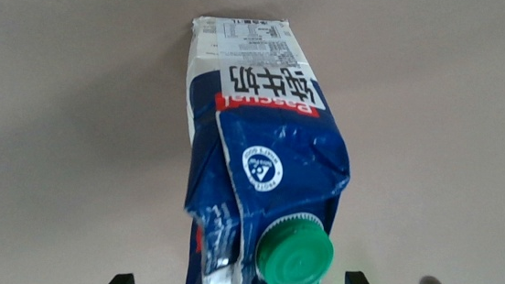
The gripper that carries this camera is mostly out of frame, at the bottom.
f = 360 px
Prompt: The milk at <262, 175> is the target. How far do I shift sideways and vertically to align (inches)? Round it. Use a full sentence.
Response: The horizontal and vertical correction to target the milk at <262, 175> is 0 inches right and 2 inches up.

